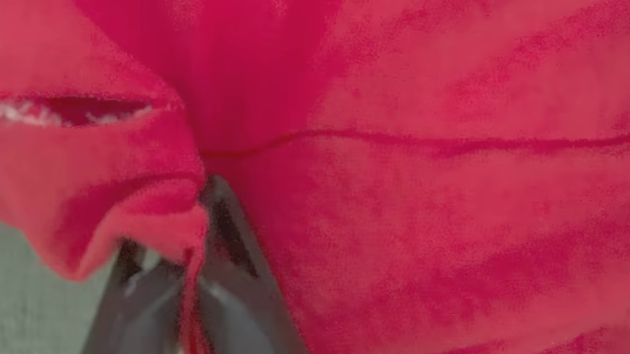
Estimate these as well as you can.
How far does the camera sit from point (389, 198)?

Point (389, 198) appears at a camera distance of 147 mm.

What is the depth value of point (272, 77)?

Point (272, 77) appears at a camera distance of 134 mm.

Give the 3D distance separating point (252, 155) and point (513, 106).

The straight-line distance between point (252, 155) and point (513, 106) is 71 mm.

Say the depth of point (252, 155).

The distance between the camera and point (252, 155) comes out to 139 mm.

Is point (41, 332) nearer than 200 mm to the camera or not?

yes

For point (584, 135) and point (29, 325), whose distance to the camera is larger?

Between point (584, 135) and point (29, 325), the one lying at greater depth is point (584, 135).

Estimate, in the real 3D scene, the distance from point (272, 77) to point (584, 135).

distance from point (272, 77) to point (584, 135) is roughly 89 mm

